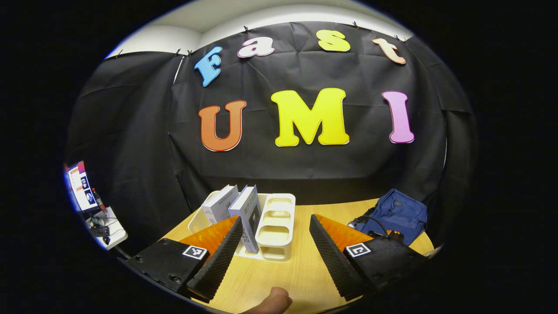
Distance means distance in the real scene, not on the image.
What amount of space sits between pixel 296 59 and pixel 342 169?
2.078ft

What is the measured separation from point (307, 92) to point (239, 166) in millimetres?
518

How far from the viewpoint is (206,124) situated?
68.3cm

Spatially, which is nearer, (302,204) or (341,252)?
(341,252)

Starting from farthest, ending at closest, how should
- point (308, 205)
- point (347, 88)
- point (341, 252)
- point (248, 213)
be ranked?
point (308, 205)
point (347, 88)
point (248, 213)
point (341, 252)

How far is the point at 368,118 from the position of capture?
477 mm

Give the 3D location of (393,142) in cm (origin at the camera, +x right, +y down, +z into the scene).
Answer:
(51.6, -8.3, 45.7)

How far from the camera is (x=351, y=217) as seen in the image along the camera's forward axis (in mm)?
497

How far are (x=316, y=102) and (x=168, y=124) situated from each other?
100.2 centimetres

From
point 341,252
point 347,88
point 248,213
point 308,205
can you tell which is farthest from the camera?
point 308,205

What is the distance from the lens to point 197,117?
2.265 feet

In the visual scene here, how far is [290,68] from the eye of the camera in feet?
1.70

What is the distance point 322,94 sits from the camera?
0.51 metres

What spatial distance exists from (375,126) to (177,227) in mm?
1071

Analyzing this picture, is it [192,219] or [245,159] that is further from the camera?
[245,159]

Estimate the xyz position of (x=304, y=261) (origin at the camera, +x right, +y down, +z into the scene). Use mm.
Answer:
(80, 369, 312)

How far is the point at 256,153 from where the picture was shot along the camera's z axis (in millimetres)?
649

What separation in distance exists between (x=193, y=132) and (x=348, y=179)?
2.930 ft

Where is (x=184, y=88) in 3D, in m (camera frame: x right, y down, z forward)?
(-0.659, -0.556, 0.679)

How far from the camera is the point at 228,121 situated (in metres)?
0.65

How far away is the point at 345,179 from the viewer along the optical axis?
562 millimetres

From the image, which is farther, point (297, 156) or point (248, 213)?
point (297, 156)

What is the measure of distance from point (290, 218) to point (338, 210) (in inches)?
12.79
